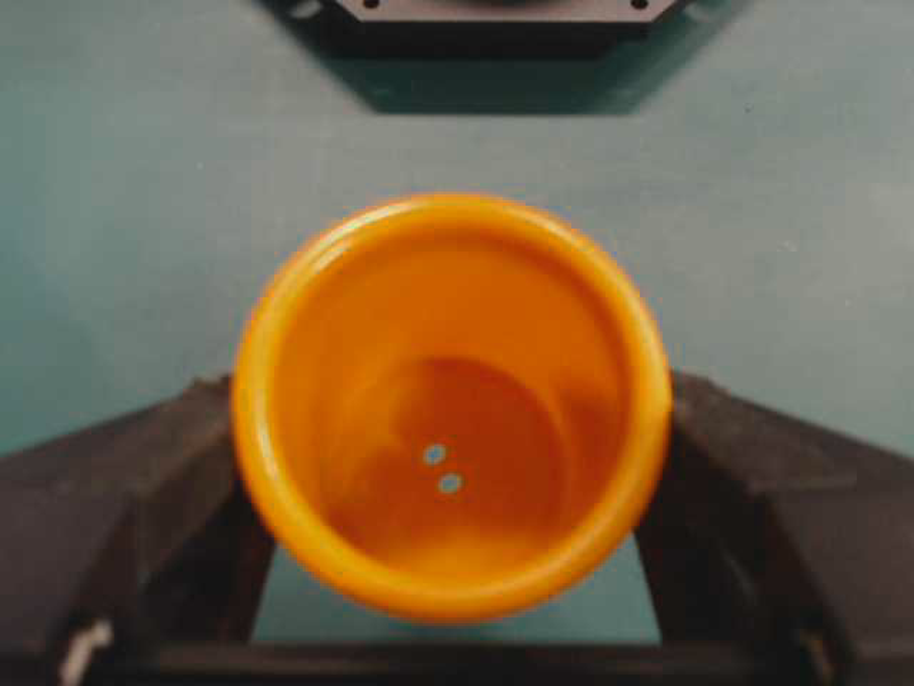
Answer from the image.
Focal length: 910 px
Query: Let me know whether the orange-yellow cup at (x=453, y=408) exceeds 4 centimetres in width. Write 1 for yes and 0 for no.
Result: 1
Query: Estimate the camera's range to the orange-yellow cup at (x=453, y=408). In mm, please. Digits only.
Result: 156
